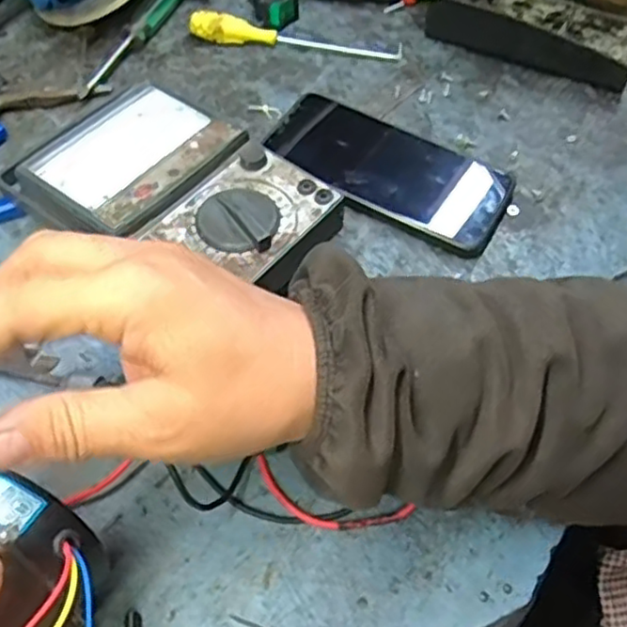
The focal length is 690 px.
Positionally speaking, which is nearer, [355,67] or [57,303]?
[57,303]

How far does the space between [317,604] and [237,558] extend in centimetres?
4.4

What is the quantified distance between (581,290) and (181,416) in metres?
0.194

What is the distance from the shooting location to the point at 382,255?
0.440 m

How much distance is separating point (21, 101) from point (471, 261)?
0.339 metres

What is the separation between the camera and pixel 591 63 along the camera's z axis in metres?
0.525

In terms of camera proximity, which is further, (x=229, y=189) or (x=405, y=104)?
(x=405, y=104)

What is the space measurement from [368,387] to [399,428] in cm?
2.2

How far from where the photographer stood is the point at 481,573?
0.331 m

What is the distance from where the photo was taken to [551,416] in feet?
0.949

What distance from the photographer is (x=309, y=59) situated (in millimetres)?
549

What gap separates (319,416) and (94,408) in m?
0.082

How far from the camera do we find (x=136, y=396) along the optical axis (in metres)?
0.249

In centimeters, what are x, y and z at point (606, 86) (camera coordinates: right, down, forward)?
(22.6, -17.5, 53.6)

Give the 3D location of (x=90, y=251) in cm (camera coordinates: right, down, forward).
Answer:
(-8.8, -2.5, 27.8)

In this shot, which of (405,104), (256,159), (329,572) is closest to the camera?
(329,572)

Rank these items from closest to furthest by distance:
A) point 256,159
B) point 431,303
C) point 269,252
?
1. point 431,303
2. point 269,252
3. point 256,159

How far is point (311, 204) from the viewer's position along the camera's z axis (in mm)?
405

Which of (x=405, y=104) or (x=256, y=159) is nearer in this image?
(x=256, y=159)

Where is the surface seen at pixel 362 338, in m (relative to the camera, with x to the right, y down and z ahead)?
(0.018, 0.010, 0.259)

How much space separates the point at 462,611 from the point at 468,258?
0.212 m

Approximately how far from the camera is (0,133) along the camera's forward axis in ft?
1.611

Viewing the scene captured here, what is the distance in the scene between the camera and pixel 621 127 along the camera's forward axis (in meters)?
0.517
